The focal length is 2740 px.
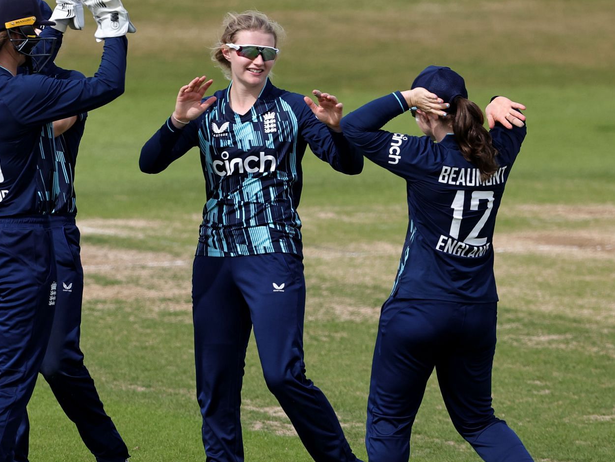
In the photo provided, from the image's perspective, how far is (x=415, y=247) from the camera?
458 inches

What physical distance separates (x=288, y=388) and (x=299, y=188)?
1144mm

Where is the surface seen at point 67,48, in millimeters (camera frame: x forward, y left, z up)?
(61785, 5400, 4101)

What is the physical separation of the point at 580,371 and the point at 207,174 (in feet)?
23.3

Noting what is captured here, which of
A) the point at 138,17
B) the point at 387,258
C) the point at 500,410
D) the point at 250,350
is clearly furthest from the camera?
the point at 138,17

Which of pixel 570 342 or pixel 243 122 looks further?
pixel 570 342

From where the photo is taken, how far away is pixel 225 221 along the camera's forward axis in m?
12.4

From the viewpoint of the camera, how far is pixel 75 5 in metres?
12.0

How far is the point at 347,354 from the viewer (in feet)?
65.9

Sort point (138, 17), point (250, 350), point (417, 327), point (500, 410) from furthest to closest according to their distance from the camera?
point (138, 17) → point (250, 350) → point (500, 410) → point (417, 327)

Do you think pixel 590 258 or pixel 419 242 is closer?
pixel 419 242

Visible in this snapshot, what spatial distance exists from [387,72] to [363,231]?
2813 centimetres

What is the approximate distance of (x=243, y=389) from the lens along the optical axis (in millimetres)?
18190

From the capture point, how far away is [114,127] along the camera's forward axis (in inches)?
1896

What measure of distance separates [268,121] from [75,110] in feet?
4.29

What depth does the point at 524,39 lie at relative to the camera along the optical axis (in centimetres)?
6585

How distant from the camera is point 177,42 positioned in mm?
63399

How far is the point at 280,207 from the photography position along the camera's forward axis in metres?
12.3

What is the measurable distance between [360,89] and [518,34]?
38.8 feet

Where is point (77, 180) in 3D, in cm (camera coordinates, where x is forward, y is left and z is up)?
(3873, 325, 72)

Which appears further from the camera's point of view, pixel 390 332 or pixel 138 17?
pixel 138 17

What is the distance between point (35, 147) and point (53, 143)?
0.48 metres

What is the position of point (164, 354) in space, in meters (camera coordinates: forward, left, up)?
(19.91, 1.04, -0.90)
